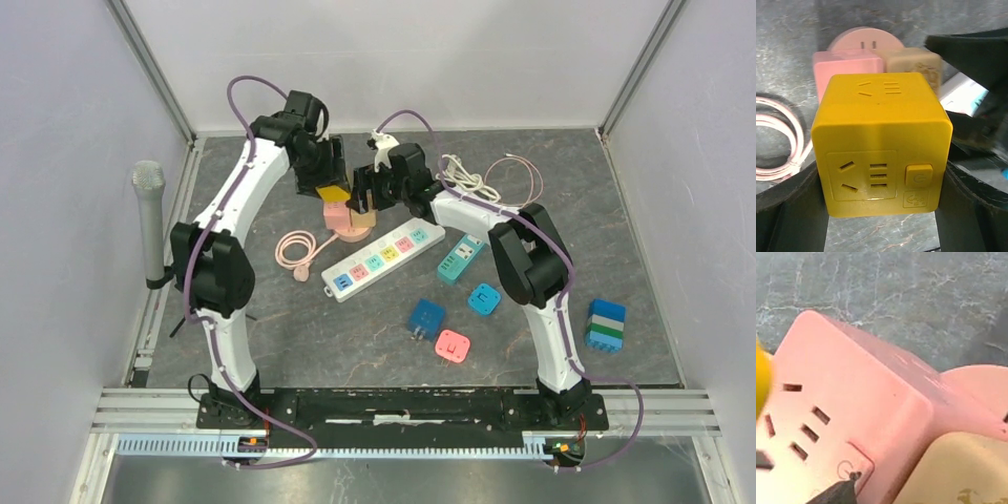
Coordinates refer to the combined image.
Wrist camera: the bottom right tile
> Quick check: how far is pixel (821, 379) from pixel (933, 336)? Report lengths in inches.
3.8 inches
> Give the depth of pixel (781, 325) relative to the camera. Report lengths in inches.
12.2 inches
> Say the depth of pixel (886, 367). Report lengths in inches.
6.4 inches
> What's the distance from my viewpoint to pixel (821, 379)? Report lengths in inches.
6.8 inches
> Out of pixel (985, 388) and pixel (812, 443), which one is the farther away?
pixel (985, 388)
